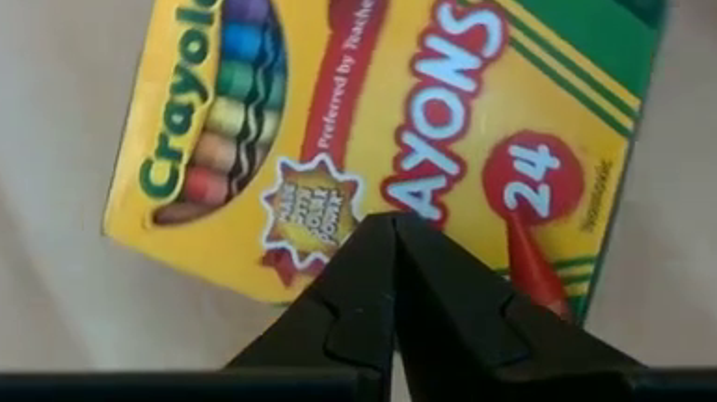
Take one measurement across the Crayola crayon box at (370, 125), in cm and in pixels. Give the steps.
Actual size ≈ 8.9 cm
Opposite edges: (135, 89), (627, 165)
Size in the image = √((627 - 135)² + (165 - 89)²) = 498 px
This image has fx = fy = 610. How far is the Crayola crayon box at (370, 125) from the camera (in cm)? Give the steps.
Depth = focal length × actual size / size in the image = 610 × 8.9 / 498 = 10.9 cm
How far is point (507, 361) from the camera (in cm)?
6.0
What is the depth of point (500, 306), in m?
0.072
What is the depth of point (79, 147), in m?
0.138
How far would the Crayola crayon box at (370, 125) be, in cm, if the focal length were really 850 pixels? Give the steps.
Depth = focal length × actual size / size in the image = 850 × 8.9 / 498 = 15.2 cm
